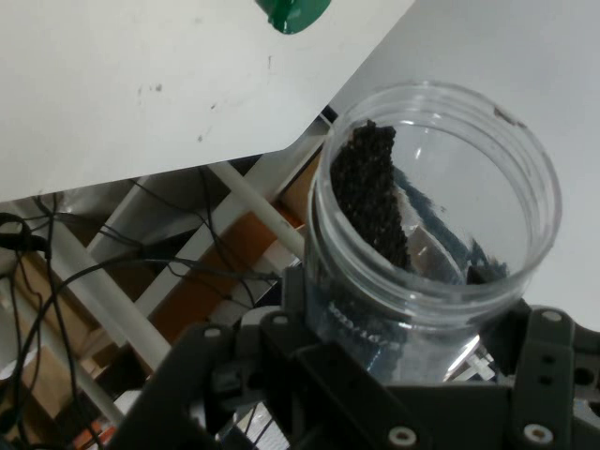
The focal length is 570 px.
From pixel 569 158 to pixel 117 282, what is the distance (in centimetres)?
123.8

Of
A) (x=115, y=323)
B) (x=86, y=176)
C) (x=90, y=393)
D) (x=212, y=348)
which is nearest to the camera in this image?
(x=212, y=348)

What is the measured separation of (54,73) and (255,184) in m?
0.968

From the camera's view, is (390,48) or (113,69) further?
(390,48)

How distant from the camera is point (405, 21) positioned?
1.070 m

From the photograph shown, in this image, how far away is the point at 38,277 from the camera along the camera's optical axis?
172.7cm

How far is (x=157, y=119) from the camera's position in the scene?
1.540 feet

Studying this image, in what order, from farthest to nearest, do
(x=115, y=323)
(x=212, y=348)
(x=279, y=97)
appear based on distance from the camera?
1. (x=115, y=323)
2. (x=279, y=97)
3. (x=212, y=348)

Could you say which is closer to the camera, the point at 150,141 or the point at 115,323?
the point at 150,141

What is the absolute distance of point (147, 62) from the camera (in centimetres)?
39.7

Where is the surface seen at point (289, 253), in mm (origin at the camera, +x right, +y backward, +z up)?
(-28, -1342, -70)

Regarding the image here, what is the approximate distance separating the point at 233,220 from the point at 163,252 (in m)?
0.682

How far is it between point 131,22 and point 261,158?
3.055ft

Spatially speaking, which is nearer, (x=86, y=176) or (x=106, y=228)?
(x=86, y=176)

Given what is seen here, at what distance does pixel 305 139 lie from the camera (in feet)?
4.079

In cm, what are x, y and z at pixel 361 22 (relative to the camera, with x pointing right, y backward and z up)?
(6.8, -64.5, 22.8)

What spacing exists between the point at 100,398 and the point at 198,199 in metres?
0.637

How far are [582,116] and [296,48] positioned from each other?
25.48 inches

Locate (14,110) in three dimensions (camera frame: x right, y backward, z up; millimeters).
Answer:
(-168, -335, 67)

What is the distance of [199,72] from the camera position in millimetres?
461

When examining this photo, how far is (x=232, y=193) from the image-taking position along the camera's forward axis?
1312mm

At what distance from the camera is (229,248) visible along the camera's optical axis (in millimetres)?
1352

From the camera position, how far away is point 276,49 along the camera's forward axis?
0.533 m
